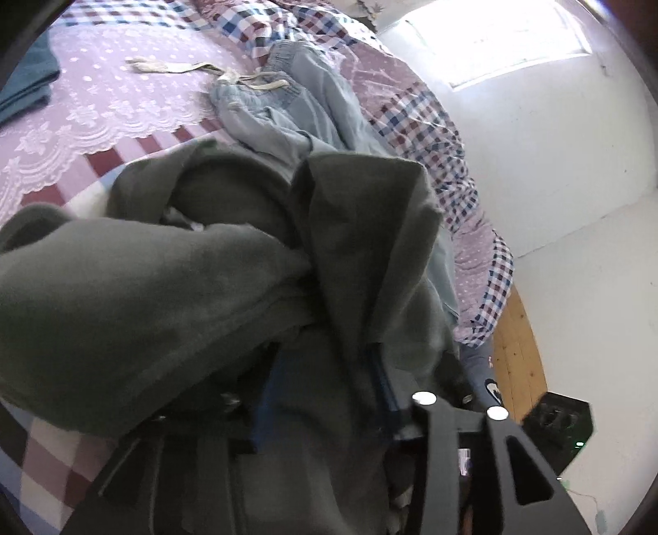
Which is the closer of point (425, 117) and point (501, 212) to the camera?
point (425, 117)

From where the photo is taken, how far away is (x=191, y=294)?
0.233 ft

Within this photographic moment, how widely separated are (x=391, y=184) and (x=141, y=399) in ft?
0.410

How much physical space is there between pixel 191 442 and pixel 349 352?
0.075m

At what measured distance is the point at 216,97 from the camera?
0.212m

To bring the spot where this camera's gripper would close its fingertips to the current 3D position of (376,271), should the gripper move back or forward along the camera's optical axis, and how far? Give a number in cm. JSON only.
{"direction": "back", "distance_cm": 2.0}

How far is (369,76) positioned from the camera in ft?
1.696

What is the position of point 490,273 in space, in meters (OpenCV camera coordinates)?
(0.649, -0.049, 0.829)

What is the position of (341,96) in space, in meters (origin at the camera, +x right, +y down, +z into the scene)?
(0.033, -0.364, 0.388)

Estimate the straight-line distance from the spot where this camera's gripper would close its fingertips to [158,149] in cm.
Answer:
18.5

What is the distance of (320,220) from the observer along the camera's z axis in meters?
0.111

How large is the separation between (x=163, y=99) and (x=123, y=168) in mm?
129

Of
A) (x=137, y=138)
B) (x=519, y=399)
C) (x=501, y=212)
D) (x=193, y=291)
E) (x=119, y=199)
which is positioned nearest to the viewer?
(x=193, y=291)

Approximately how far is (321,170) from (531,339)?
144.2 centimetres

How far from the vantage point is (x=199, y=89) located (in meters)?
0.207

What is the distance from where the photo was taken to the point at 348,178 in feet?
0.343

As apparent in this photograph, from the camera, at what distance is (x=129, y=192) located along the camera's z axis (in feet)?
0.316

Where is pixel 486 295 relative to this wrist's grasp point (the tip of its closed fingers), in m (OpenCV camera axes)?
(0.609, 0.003, 0.678)

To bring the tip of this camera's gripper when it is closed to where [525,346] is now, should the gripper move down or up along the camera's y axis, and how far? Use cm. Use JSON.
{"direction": "down", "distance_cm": 28.1}

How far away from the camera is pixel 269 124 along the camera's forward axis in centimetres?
24.2

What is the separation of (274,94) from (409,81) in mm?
558

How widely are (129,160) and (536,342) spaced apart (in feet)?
5.058

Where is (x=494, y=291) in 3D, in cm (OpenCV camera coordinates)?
(65.5, 2.4, 80.9)

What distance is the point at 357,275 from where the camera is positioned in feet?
0.364

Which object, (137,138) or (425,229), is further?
(137,138)

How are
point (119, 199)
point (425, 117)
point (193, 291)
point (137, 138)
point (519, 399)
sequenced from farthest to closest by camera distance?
point (519, 399) → point (425, 117) → point (137, 138) → point (119, 199) → point (193, 291)

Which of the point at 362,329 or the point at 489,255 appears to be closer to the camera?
the point at 362,329
